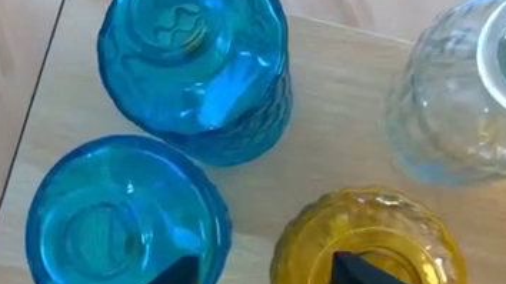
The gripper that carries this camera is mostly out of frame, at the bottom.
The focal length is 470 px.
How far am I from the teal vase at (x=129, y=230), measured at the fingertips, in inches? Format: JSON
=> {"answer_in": 1.9}
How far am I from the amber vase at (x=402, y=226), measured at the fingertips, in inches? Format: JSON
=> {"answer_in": 1.8}
